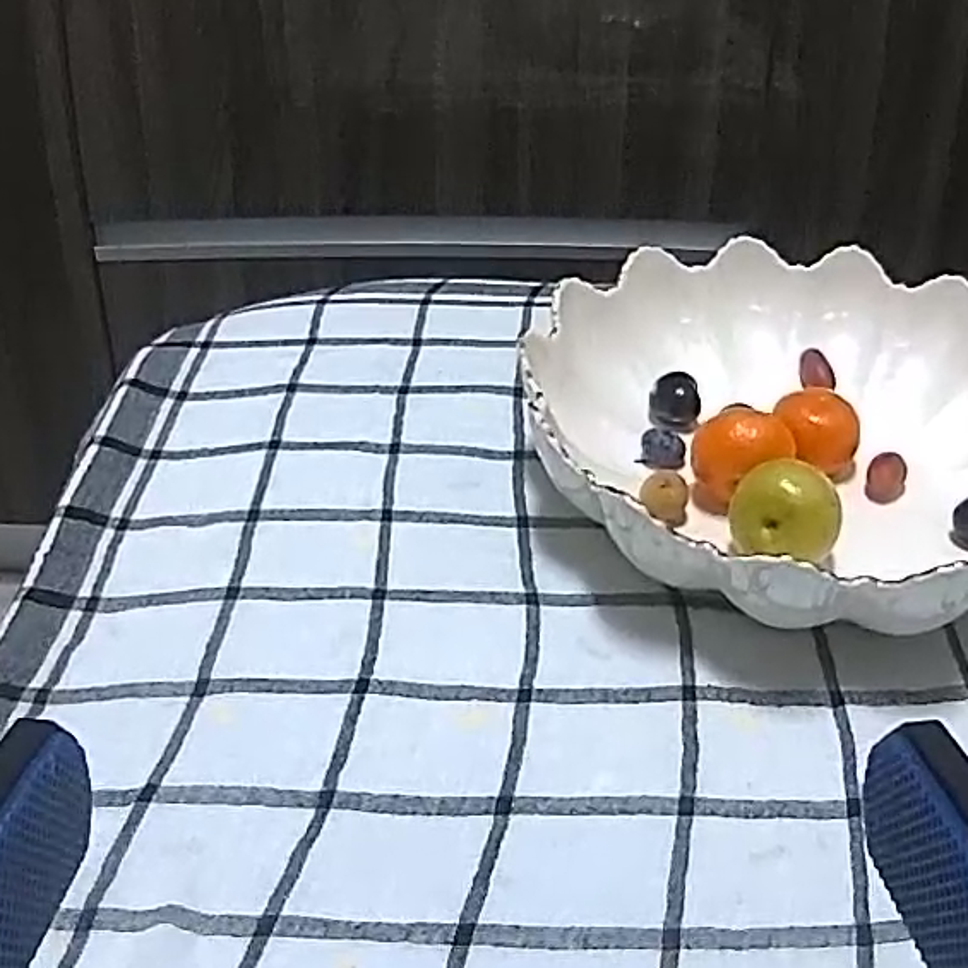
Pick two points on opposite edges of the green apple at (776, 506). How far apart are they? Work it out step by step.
Real span ≈ 4.6 cm
Endpoints: (731, 500), (842, 516)
Span in pixels = √((842 - 731)² + (516 - 500)²) = 112 px
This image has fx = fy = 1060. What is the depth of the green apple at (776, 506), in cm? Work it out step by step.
Depth = focal length × real span / span in pixels = 1060 × 4.6 / 112 = 43.5 cm
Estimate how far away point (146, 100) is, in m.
0.835
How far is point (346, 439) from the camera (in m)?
0.525
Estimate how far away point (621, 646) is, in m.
0.409
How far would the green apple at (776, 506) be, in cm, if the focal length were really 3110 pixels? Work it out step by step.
Depth = focal length × real span / span in pixels = 3110 × 4.6 / 112 = 127.7 cm
